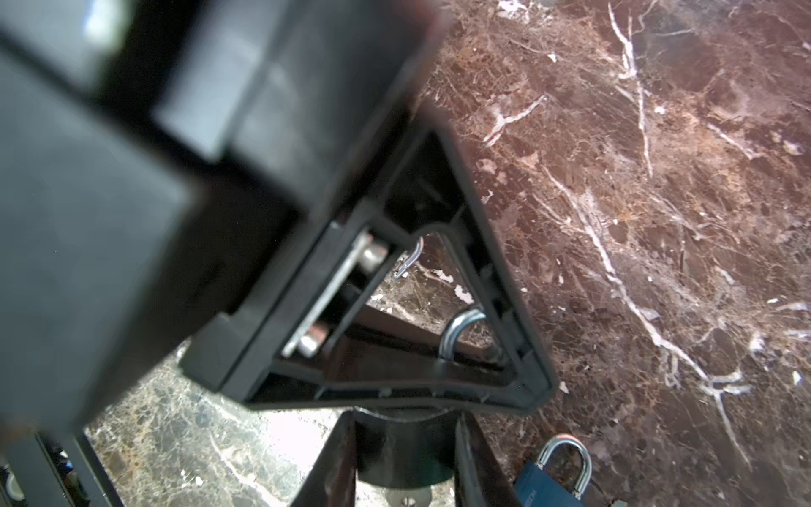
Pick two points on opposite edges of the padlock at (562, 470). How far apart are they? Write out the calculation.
True size ≈ 4.2 cm
Edges: (523, 470), (591, 470)
Apparent size = 591 - 523 = 68 px
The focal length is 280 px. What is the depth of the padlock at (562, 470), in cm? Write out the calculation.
Distance = focal length × true size / apparent size = 280 × 4.2 / 68 = 17.3 cm
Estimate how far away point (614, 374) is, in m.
0.197
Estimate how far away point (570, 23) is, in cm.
26.6
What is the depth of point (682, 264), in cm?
21.5
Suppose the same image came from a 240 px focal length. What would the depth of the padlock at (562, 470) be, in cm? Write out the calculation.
Distance = focal length × true size / apparent size = 240 × 4.2 / 68 = 14.8 cm
